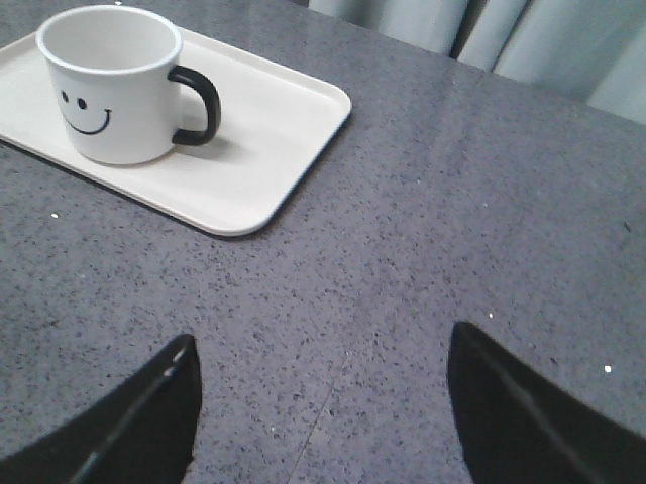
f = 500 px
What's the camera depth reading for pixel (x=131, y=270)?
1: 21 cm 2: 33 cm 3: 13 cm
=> 2
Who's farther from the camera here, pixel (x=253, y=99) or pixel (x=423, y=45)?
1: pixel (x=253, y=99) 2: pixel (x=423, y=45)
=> 2
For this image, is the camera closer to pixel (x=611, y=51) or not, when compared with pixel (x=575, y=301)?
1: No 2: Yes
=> 1
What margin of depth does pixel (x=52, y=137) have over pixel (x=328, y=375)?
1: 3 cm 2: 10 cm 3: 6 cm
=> 2
